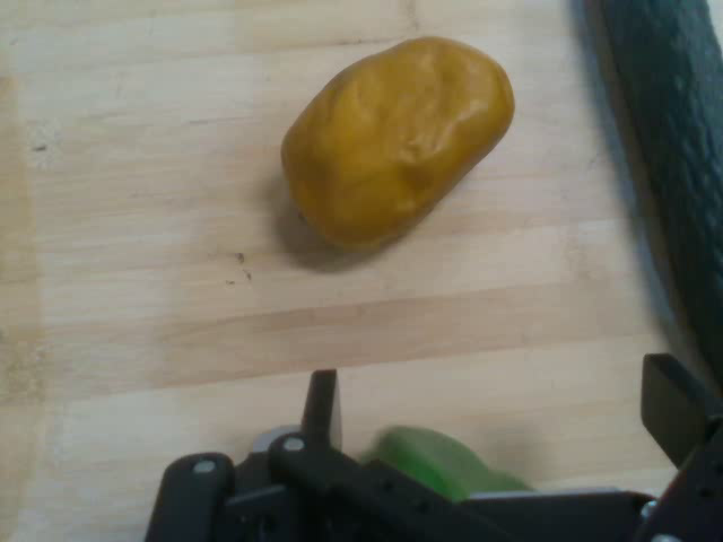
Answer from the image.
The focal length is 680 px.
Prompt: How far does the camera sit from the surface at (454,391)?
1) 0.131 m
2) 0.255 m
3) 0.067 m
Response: 2) 0.255 m

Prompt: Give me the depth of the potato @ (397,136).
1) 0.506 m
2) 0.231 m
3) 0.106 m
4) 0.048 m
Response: 2) 0.231 m

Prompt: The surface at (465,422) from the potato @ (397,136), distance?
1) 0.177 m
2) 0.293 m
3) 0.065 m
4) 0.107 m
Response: 4) 0.107 m

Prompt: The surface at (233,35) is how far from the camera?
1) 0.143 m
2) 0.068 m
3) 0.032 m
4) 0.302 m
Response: 4) 0.302 m

